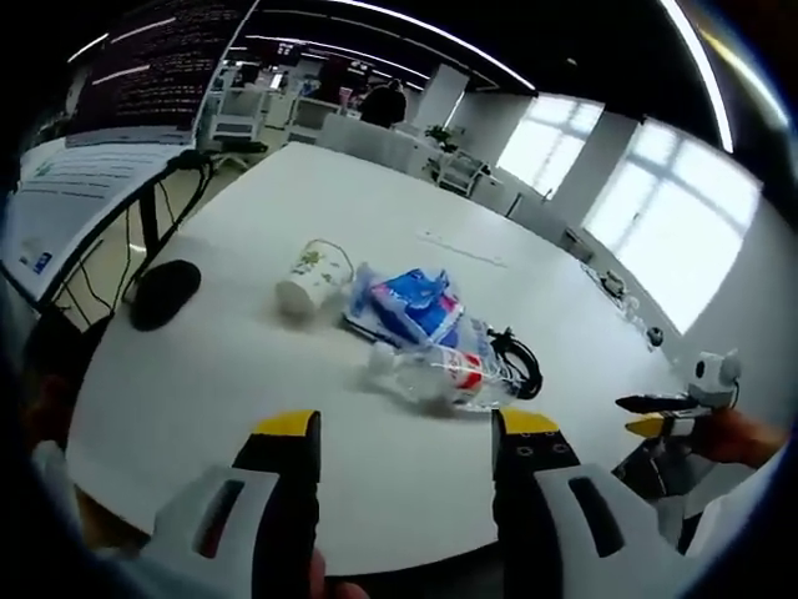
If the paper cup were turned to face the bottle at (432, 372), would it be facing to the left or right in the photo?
right
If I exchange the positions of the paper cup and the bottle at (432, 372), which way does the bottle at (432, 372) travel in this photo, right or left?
left
